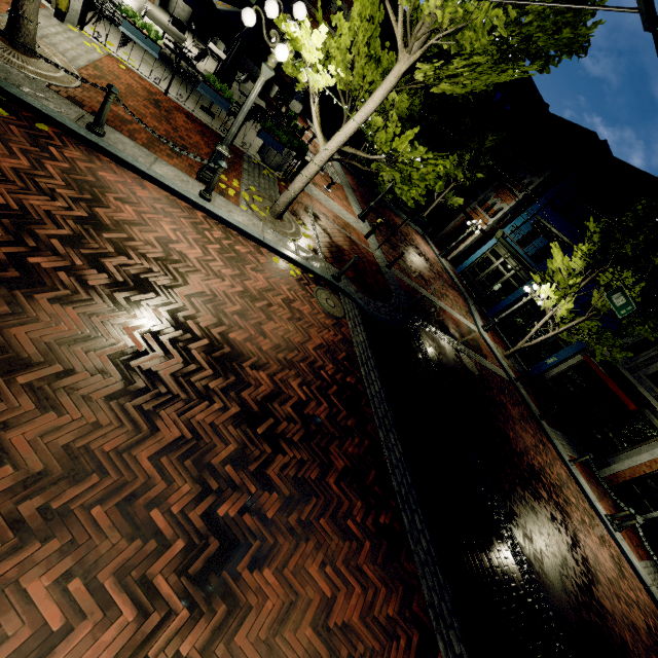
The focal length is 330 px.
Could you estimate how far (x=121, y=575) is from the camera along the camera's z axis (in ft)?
8.63

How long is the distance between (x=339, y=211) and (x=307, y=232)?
14.9ft

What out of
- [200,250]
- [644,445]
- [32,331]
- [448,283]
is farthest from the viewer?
[448,283]

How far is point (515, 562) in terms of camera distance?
6.42 m

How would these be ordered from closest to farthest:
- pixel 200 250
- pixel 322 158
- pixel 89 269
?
pixel 89 269 → pixel 200 250 → pixel 322 158

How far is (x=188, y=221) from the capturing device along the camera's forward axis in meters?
6.27

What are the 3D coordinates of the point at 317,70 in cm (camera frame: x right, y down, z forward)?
(-24, -534, 680)

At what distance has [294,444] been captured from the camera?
15.1ft

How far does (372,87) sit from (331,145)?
202 cm

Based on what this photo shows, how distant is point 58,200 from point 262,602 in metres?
5.53

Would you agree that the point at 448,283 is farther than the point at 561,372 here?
Yes

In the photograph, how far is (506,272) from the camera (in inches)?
902

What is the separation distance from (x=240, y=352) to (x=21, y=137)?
444 centimetres

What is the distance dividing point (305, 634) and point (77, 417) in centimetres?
305

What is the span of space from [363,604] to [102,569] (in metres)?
2.84

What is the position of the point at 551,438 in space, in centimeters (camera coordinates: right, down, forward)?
(916, 451, 1354)

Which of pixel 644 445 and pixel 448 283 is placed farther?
pixel 448 283

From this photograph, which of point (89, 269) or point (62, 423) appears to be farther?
point (89, 269)

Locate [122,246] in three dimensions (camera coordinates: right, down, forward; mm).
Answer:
(-2998, -1204, 4785)

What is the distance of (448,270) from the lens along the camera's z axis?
2350cm

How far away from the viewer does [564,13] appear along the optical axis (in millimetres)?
5230

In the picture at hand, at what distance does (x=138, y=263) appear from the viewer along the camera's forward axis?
4.77 meters

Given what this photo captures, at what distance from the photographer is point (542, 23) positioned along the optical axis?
547cm
